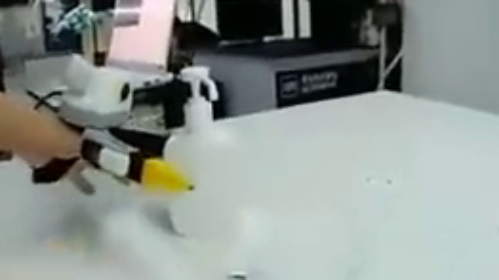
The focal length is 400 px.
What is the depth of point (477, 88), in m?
2.831
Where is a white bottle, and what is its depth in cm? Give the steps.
Position in the image: (199, 149)
Opposite edges: (164, 156), (233, 152)
Apparent size = √((233 − 164)² + (156 − 152)²) = 69 px
Actual size ≈ 7.7 cm
Depth = focal length × actual size ÷ apparent size = 400 × 7.7 ÷ 69 = 44.6 cm
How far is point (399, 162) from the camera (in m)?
0.668
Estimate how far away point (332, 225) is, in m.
0.468
